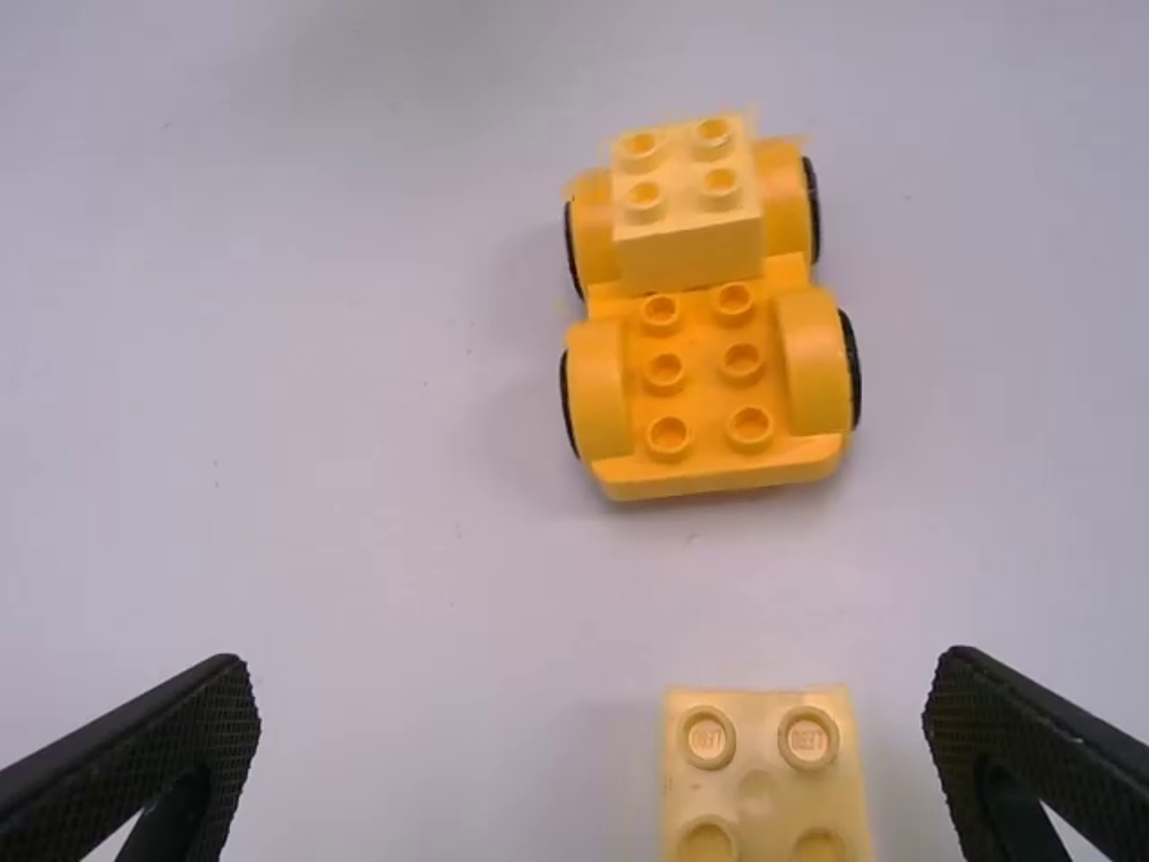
(1) Is the width of the pale yellow block seen at 684,178 above 2 centimetres?
[A] No [B] Yes
Solution: [B]
